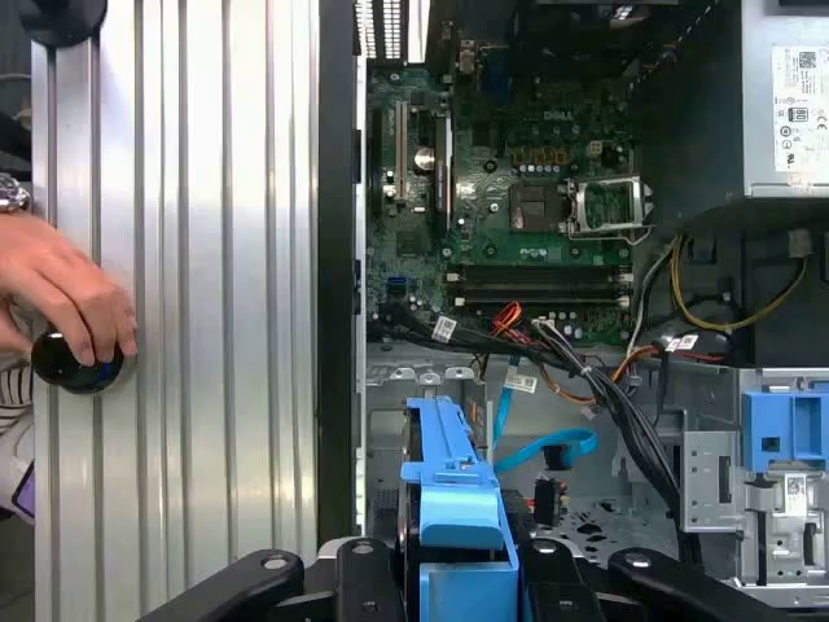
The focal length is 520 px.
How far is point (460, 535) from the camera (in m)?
0.11
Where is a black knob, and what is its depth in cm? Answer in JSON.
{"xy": [77, 367], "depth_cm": 41.1}
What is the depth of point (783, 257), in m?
0.42
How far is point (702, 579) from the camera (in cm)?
10.1
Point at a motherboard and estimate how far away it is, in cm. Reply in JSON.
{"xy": [518, 195], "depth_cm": 45.1}
